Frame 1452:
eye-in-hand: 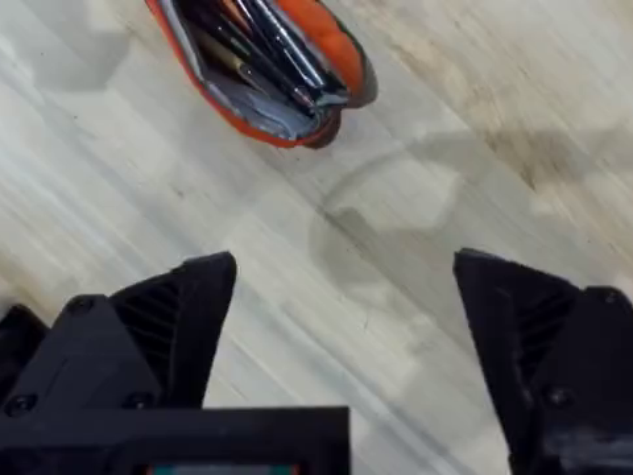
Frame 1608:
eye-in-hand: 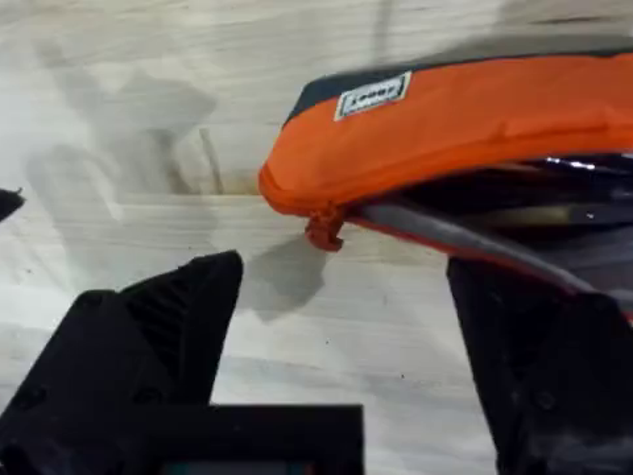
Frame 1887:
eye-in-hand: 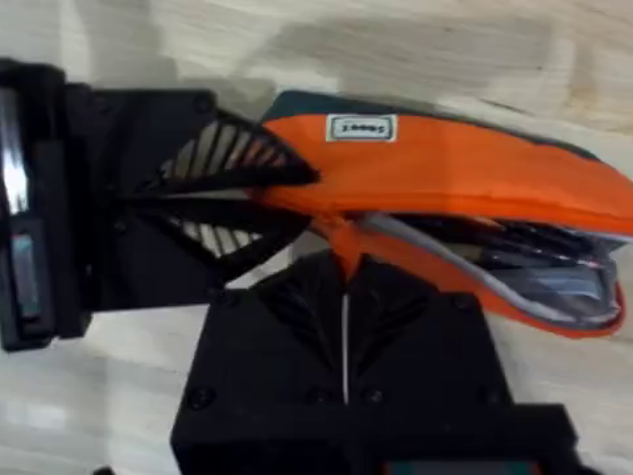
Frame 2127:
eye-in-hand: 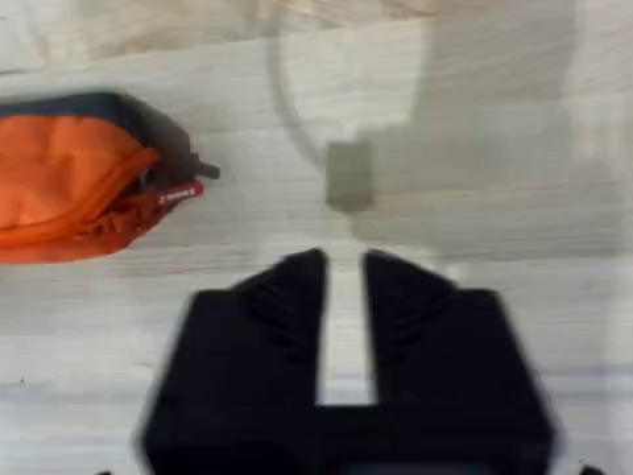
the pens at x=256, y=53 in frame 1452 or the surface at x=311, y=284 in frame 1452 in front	The pens at x=256, y=53 in frame 1452.
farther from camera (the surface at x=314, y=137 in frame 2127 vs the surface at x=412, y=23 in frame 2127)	The surface at x=314, y=137 in frame 2127.
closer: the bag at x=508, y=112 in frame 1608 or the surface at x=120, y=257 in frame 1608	The bag at x=508, y=112 in frame 1608.
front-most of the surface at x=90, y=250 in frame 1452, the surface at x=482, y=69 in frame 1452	The surface at x=482, y=69 in frame 1452.
